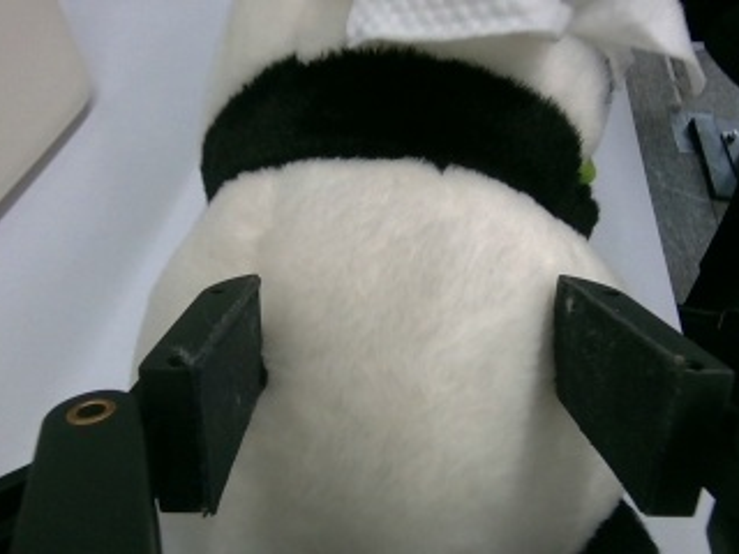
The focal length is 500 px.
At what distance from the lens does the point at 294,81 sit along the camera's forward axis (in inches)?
5.60

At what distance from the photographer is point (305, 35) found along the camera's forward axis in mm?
142

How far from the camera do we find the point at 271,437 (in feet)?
0.369

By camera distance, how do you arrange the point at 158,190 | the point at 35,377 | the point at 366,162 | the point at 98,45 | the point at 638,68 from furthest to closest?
the point at 638,68, the point at 98,45, the point at 158,190, the point at 35,377, the point at 366,162

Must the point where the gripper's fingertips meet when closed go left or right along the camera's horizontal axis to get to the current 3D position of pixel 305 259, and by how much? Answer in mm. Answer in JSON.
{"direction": "left", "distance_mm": 23}

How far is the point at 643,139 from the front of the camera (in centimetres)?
127.7

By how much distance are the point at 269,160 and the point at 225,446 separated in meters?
0.084

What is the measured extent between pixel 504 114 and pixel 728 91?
1.653 meters

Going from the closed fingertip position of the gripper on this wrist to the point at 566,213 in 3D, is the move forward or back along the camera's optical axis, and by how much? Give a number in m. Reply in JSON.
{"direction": "forward", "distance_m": 0.032}

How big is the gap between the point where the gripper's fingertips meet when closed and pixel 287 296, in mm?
29

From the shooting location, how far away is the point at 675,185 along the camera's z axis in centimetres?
118.5

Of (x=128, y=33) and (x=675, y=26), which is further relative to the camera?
(x=128, y=33)

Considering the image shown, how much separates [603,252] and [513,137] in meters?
0.132

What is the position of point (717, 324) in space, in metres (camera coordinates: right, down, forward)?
(0.302, 0.041, 0.436)

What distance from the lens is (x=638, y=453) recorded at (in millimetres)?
72

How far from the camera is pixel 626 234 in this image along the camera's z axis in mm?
251

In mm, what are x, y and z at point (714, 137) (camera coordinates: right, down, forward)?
(863, -349, 1255)

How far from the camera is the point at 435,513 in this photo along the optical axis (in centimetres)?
11.2

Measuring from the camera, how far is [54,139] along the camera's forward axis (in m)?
0.278

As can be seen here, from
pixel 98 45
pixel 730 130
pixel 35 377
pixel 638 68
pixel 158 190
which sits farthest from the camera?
pixel 638 68

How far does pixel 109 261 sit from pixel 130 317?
36 millimetres

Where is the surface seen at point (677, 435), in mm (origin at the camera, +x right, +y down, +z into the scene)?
(41, 21, 66)

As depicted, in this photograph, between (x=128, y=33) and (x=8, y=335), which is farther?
(x=128, y=33)

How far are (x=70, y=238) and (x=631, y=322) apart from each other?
25.7cm

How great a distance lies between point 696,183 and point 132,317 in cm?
132.7

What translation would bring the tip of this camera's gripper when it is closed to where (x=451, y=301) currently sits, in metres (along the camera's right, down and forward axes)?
(0.011, -0.002, 0.002)

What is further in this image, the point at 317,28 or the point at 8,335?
the point at 8,335
